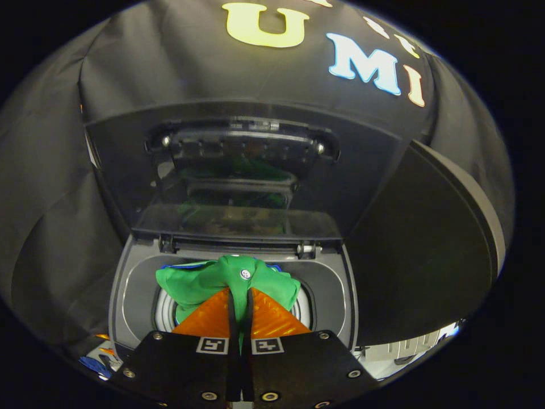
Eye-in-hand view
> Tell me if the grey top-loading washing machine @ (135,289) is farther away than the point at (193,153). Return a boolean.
true
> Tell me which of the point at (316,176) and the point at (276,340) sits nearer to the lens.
the point at (276,340)
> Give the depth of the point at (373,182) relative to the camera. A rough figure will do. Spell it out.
two hundred nineteen millimetres
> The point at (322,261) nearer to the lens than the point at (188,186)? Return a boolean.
false
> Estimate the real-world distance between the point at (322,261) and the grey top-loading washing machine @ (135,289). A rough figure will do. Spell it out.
three hundred eleven millimetres
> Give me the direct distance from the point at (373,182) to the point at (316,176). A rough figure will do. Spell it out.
eighty-seven millimetres
